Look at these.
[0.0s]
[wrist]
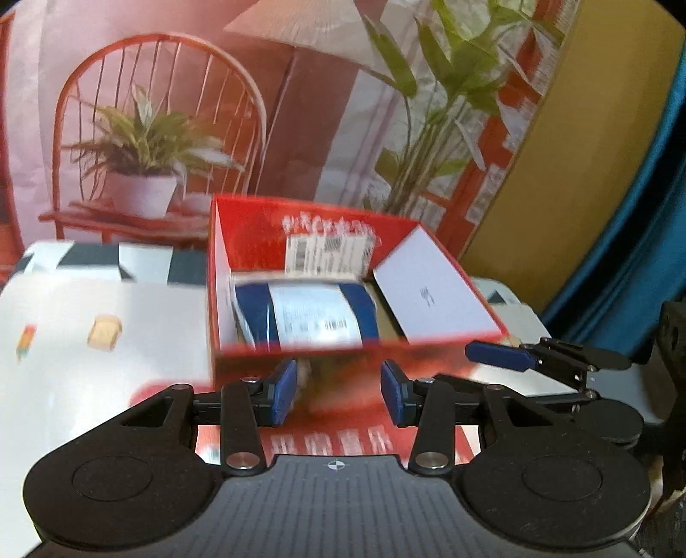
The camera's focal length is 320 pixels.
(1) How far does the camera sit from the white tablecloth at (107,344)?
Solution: The z-distance from the camera to the white tablecloth at (107,344) is 27.7 cm.
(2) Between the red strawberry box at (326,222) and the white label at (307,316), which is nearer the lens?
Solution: For the white label at (307,316) versus the red strawberry box at (326,222), closer to the camera is the white label.
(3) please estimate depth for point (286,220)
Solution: Relative to the camera, point (286,220) sits at a depth of 38.2 cm.
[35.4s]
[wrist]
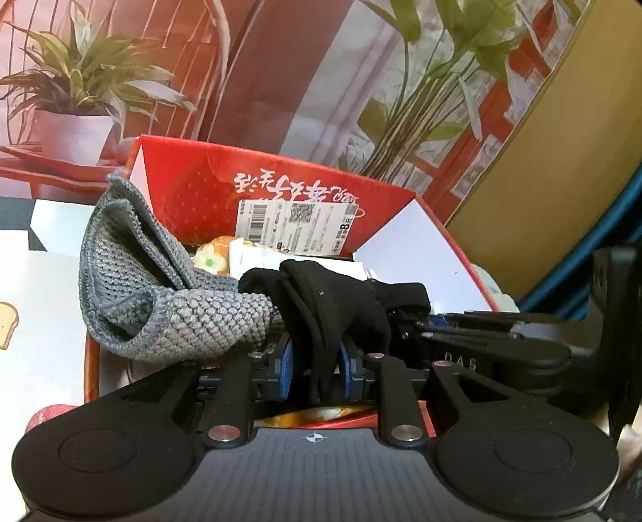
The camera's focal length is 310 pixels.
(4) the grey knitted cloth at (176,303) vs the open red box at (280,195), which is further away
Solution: Of the grey knitted cloth at (176,303) and the open red box at (280,195), the camera is farther from the open red box.
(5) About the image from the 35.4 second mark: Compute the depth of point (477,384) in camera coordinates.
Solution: Along the camera's viewing axis, point (477,384) is 7.8 cm out.
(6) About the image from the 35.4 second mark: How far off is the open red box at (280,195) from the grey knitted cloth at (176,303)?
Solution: The Euclidean distance from the grey knitted cloth at (176,303) to the open red box at (280,195) measures 21.0 cm.
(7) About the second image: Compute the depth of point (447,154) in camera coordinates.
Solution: From where the picture was taken, point (447,154) is about 48.6 cm away.
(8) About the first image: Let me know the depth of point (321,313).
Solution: The distance between the lens and point (321,313) is 34.0 cm.
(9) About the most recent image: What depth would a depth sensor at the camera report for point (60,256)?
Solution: Along the camera's viewing axis, point (60,256) is 22.1 cm out.
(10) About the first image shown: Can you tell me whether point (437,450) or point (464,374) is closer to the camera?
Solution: The nearer to the camera, of point (437,450) and point (464,374), is point (437,450).
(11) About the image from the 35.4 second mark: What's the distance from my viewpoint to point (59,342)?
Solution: By my estimate, point (59,342) is 17.4 cm from the camera.
